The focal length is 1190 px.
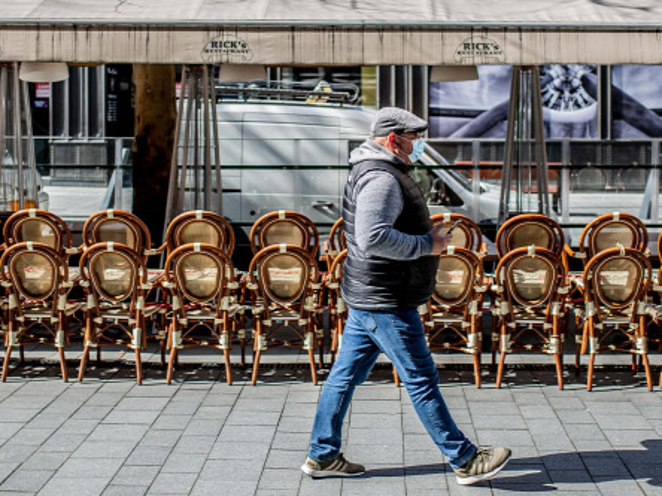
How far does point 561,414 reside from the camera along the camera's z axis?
6938mm

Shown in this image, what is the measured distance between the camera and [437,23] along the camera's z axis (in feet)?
25.5

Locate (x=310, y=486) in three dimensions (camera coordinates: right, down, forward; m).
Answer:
(-0.10, 1.13, 5.69)

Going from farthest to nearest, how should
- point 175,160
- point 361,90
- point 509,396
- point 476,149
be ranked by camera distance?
point 361,90
point 476,149
point 175,160
point 509,396

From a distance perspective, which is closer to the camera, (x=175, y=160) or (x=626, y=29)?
(x=626, y=29)

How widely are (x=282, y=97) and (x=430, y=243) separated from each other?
8.09m

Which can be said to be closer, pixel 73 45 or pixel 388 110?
pixel 388 110

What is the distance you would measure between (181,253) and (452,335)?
237 centimetres

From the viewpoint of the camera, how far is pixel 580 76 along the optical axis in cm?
2253

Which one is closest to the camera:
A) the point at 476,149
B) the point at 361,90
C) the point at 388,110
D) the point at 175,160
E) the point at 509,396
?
the point at 388,110

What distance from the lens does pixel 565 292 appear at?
759 cm

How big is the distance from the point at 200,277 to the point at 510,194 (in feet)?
11.3

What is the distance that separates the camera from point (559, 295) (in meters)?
7.64

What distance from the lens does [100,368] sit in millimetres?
8173

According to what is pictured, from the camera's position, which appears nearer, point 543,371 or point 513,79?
point 543,371

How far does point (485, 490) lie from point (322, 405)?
0.86 metres

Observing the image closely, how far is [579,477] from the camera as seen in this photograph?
5787 mm

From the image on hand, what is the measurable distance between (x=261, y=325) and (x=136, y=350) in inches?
32.2

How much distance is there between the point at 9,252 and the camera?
7.72 meters

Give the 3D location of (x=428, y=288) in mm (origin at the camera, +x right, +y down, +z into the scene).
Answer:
(457, 188, 5577)

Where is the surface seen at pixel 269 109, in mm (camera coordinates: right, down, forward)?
(-642, -1443, 12490)

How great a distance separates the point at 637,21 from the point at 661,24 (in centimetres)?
16

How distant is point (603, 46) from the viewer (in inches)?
302
